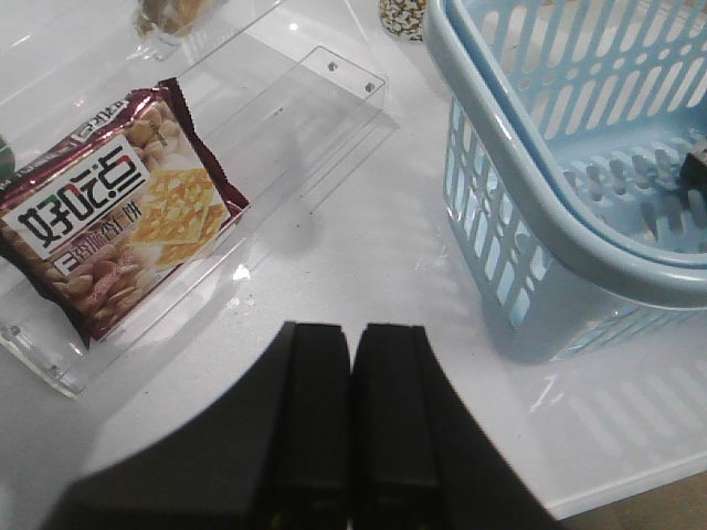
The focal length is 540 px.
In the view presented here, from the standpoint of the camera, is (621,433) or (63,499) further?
(621,433)

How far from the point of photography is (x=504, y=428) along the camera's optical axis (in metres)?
0.354

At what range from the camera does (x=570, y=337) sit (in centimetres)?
31.6

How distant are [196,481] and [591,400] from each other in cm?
35.6

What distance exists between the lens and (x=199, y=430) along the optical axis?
0.250 ft

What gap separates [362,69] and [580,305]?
1.130 ft

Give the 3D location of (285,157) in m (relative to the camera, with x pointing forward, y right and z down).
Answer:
(0.476, -0.061, -0.073)

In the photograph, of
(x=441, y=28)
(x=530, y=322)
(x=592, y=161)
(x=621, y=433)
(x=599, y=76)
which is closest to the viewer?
(x=441, y=28)

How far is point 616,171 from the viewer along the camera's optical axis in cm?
45.7

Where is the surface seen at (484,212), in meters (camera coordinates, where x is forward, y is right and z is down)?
(0.344, 0.082, -0.018)

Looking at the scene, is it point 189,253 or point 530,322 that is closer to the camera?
point 530,322

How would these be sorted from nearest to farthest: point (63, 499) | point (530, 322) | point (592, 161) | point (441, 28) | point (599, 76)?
point (63, 499)
point (441, 28)
point (530, 322)
point (599, 76)
point (592, 161)

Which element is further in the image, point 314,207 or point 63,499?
point 314,207

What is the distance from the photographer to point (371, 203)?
0.450 m

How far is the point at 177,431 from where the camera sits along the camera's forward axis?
7.5cm

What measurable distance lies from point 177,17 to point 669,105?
0.399 meters

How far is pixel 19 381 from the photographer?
1.207ft

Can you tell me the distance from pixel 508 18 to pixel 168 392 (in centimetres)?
32.9

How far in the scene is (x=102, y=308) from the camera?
354mm

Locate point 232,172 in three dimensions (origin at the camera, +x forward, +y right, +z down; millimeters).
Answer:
(467, -105, -58)

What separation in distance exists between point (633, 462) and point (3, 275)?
18.06 inches

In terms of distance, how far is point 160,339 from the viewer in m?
0.384

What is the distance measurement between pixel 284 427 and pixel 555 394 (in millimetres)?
328
